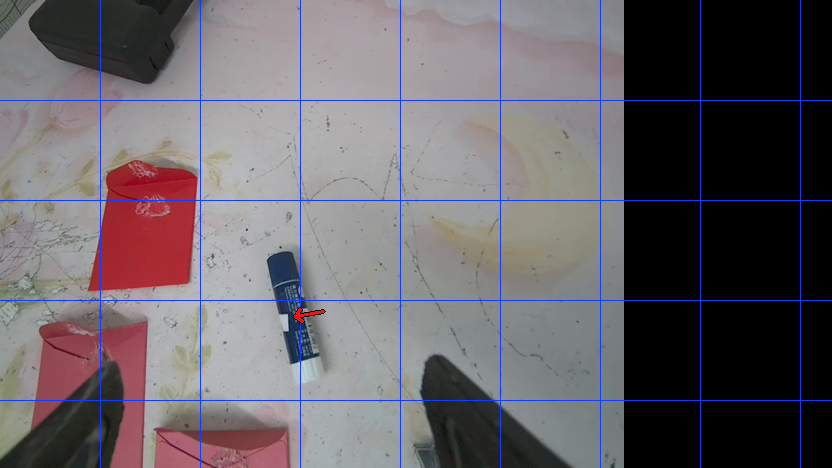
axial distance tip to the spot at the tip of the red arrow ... 5.2 inches
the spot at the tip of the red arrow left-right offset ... 0.8 inches right
